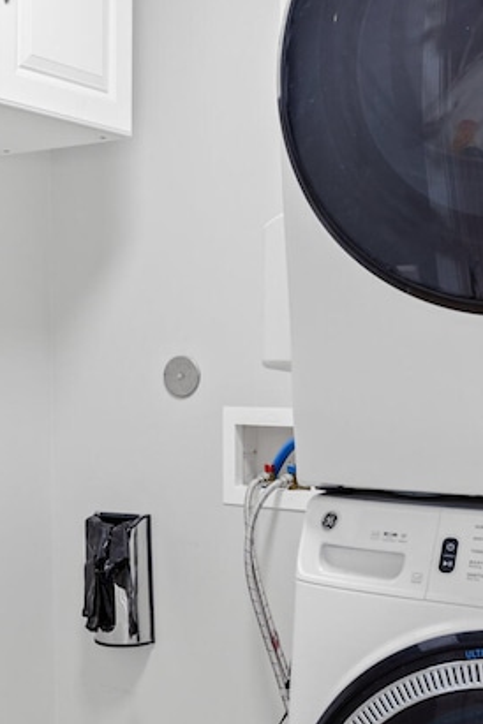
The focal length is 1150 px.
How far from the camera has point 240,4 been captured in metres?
2.79

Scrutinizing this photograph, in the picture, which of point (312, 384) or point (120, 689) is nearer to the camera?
point (312, 384)

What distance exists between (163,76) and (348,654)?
1888 mm

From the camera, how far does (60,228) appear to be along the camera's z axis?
122 inches

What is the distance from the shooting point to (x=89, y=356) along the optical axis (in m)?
3.04

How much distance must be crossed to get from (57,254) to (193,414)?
0.61m

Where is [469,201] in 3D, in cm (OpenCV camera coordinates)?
(26, -18, 133)

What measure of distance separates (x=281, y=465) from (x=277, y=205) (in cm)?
61

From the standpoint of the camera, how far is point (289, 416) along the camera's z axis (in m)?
2.70

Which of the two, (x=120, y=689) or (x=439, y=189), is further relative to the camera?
(x=120, y=689)

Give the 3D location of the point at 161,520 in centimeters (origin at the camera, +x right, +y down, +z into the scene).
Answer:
(-20, 40, 291)

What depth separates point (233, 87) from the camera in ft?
9.16

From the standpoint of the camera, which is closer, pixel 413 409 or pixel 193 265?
pixel 413 409

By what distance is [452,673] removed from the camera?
1299 millimetres

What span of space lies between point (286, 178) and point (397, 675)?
0.61 meters

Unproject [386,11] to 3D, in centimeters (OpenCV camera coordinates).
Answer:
(17, -41, 137)

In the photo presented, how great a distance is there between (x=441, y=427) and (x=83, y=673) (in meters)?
1.96

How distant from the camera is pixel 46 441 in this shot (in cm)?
309

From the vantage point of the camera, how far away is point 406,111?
1362 millimetres

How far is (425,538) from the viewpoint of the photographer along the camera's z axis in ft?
4.52

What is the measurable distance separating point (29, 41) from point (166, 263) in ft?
2.31
